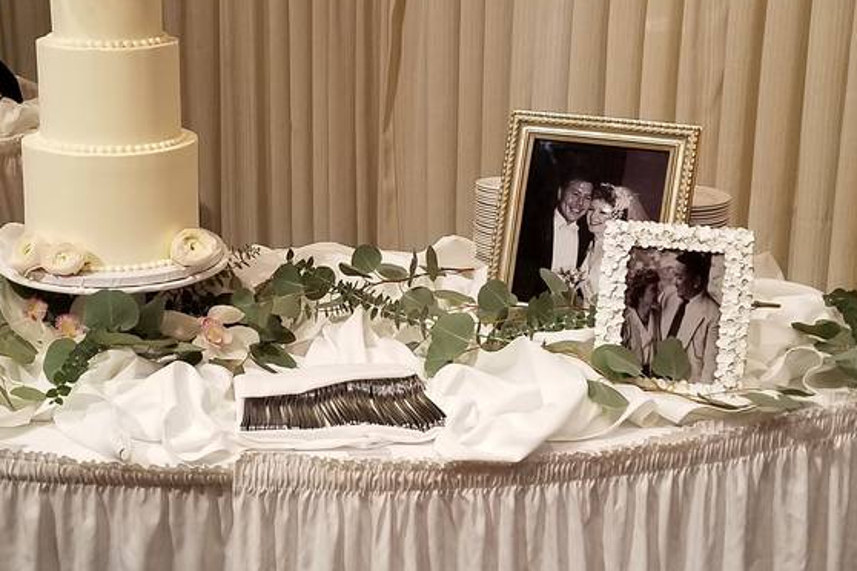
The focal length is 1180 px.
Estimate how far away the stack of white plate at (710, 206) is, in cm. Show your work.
Opposite edges: (690, 206), (732, 206)
Actual span ≈ 6.9 cm
Span in the image = 732 - 690 = 42 px
Distance = focal length * actual span / span in the image = 1180 * 6.9 / 42 = 193.9 cm
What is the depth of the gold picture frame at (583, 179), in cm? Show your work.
Opposite edges: (498, 203), (692, 202)
Actual span ≈ 30.2 cm
Span in the image = sqrt((692 - 498)^2 + (203 - 202)^2) = 194 px
Distance = focal length * actual span / span in the image = 1180 * 30.2 / 194 = 183.7 cm
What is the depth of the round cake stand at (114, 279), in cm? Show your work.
Opposite edges: (8, 280), (228, 266)
Actual span ≈ 31.8 cm
Span in the image = sqrt((228 - 8)^2 + (280 - 266)^2) = 220 px
Distance = focal length * actual span / span in the image = 1180 * 31.8 / 220 = 170.6 cm
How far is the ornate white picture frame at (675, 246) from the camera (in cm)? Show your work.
Opposite edges: (696, 225), (696, 392)
Actual span ≈ 22.6 cm
Span in the image = 392 - 225 = 167 px
Distance = focal length * actual span / span in the image = 1180 * 22.6 / 167 = 159.7 cm
